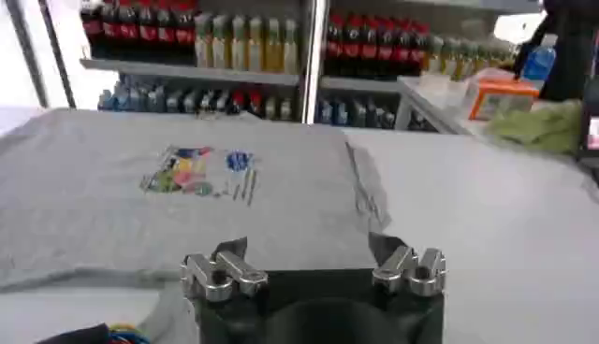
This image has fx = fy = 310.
distance camera to the shirt near (140, 206): 32.7cm
the spot at pixel (463, 215) range from camera: 35.8cm
point-to-point distance the shirt near (140, 206)–the spot at pixel (463, 215): 36.0cm
range to the spot at pixel (558, 21): 99.3cm
the spot at pixel (18, 110) distance from lens: 50.6cm
